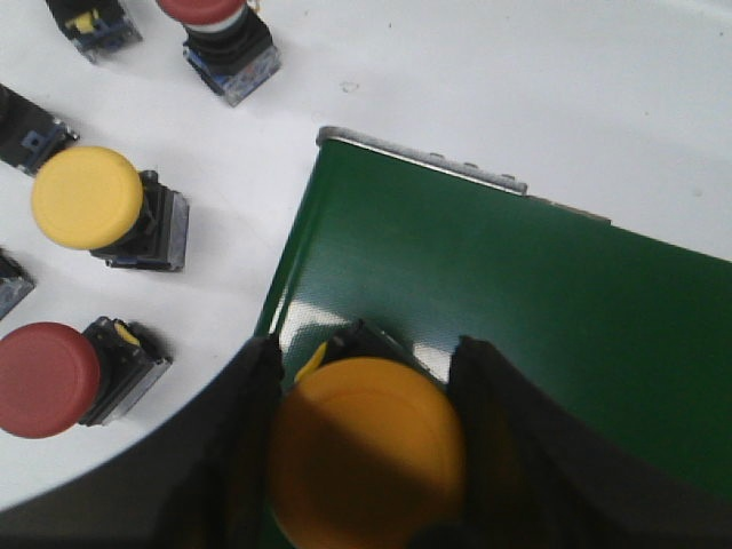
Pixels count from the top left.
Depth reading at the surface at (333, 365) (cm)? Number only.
11.2

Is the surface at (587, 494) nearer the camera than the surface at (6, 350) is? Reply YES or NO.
YES

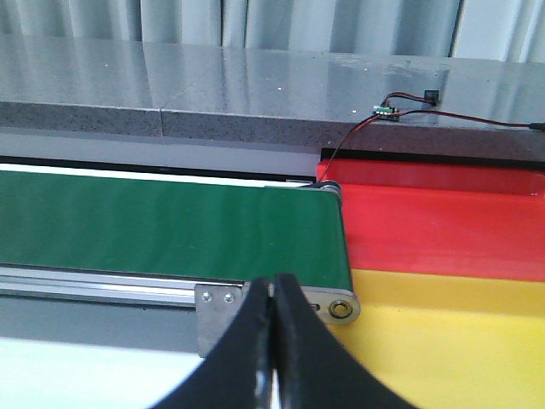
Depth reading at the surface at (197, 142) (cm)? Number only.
59.0

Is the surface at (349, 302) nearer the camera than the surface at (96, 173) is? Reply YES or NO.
YES

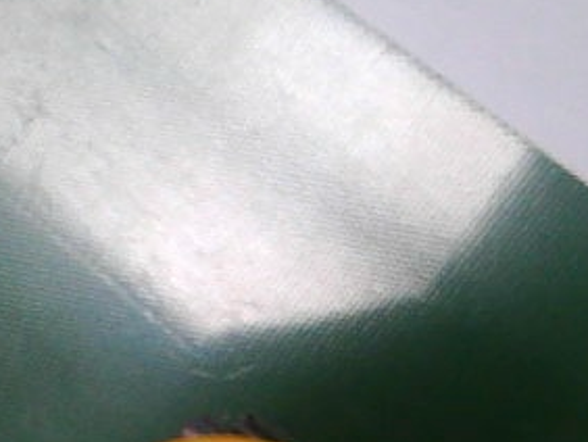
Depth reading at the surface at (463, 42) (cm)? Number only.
25.1

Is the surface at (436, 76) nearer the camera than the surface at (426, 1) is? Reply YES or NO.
YES

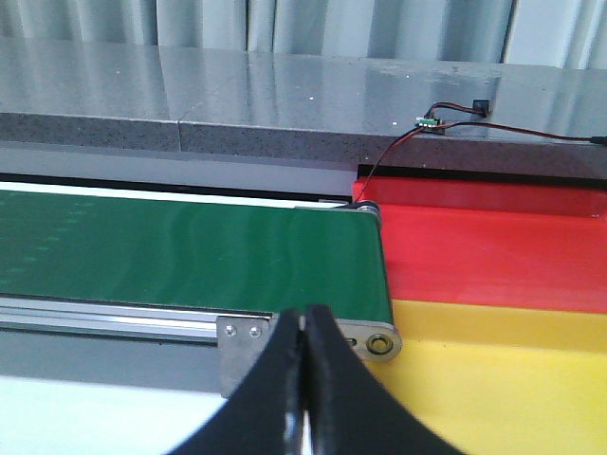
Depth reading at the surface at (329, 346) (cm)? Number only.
9.2

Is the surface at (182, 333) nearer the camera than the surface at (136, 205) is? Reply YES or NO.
YES

